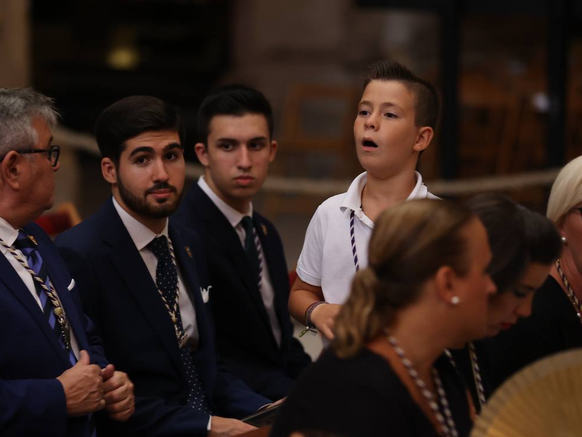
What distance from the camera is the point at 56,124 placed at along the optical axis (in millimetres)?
6371

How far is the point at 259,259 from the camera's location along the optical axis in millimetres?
8335

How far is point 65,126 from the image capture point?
76.3 ft

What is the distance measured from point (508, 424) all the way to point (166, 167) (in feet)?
10.3

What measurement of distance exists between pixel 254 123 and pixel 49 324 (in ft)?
8.59

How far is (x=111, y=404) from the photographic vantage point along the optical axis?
19.5 ft

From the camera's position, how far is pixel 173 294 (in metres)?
7.00

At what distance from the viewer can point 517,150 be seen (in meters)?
19.5

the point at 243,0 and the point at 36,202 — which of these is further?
the point at 243,0

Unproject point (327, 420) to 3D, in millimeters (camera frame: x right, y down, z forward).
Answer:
(67, 366, 4052)

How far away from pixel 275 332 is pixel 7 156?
2601 mm

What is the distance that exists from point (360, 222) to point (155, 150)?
2.45 feet

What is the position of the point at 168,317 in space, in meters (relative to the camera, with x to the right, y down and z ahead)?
(-0.37, 0.30, 6.80)

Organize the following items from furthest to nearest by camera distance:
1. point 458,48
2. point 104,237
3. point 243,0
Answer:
point 243,0 > point 458,48 > point 104,237

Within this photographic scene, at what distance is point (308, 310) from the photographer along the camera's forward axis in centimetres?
652

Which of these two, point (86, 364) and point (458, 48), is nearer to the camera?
point (86, 364)

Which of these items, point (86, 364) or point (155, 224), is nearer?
point (86, 364)

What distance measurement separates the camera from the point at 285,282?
8.41 meters

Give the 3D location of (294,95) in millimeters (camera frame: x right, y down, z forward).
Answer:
(29, -1023, 18643)

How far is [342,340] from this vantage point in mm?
4224

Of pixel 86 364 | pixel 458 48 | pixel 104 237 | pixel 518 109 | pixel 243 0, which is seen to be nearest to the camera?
pixel 86 364

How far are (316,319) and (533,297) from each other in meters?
0.60

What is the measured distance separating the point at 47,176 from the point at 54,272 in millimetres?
288
